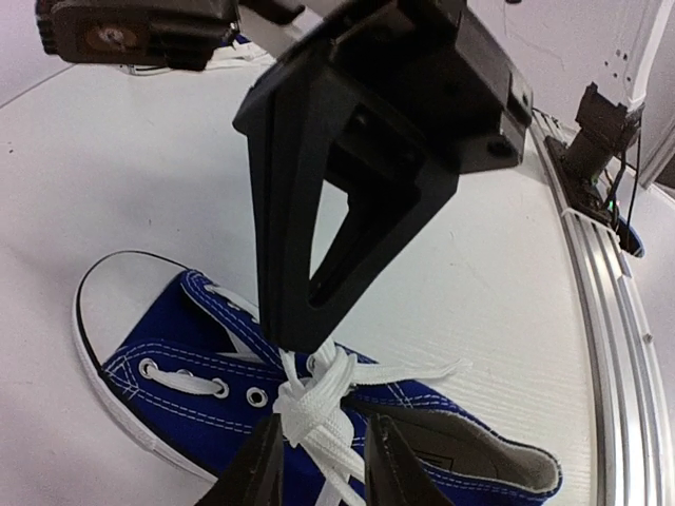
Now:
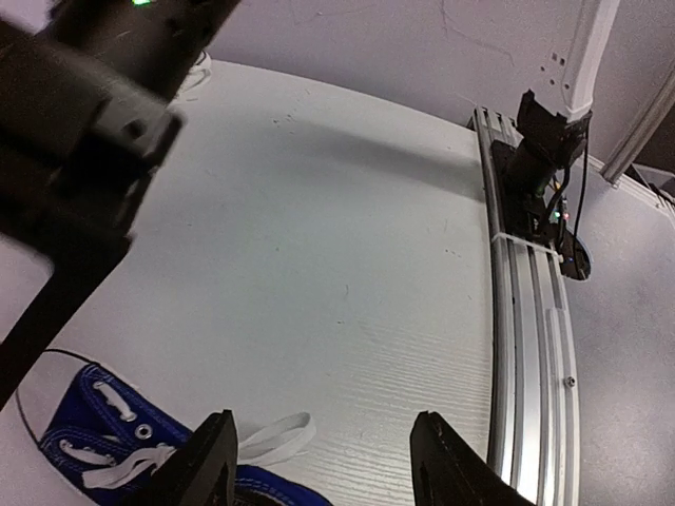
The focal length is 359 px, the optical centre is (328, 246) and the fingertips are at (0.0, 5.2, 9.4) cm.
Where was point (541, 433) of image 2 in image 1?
[635, 381]
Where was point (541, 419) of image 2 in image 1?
[632, 368]
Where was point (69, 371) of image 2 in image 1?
[162, 272]
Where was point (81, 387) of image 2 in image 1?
[189, 287]
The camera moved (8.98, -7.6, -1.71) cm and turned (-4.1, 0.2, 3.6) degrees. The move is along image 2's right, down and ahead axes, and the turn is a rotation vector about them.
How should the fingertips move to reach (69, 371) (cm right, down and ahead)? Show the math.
Match in image 1: (162, 272)
Lens distortion: too large to triangulate
Estimated depth: about 18.7 cm
Right of the camera: about -17.3 cm
Down from the camera: about 8.4 cm
Offset = (right, down, depth) - fingertips = (-17.3, 8.4, 18.7) - (0.0, 5.2, 9.4) = (-17.3, 3.2, 9.3) cm
Is that point where the fingertips would close? no
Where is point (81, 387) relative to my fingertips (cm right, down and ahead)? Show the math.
Match in image 1: (189, 287)
Lens distortion: too large to triangulate
Estimated depth: about 17.8 cm
Right of the camera: about -15.6 cm
Down from the camera: about 8.9 cm
Offset = (right, down, depth) - fingertips = (-15.6, 8.9, 17.8) - (0.0, 5.2, 9.4) = (-15.6, 3.7, 8.4) cm
Is that point where the fingertips would close? no
